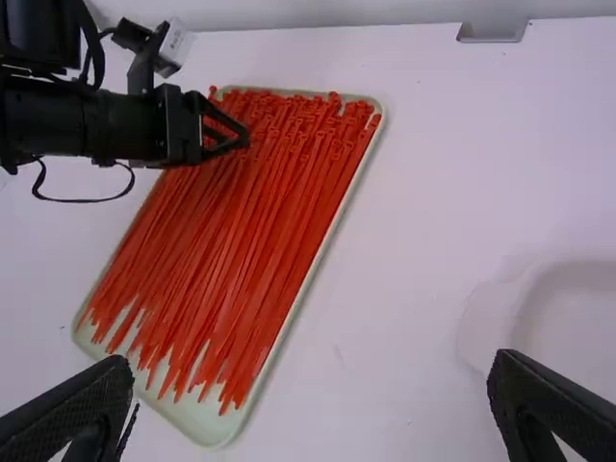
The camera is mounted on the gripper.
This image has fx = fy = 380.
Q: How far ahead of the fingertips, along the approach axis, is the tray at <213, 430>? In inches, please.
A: Roughly 5.8 inches ahead of the tips.
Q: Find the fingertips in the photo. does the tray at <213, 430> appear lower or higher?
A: In the photo, the tray at <213, 430> appears lower than the fingertips.
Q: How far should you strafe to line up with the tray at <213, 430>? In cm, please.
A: Probably 8.4 centimeters to the left.
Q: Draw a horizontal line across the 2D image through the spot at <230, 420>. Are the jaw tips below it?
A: No.
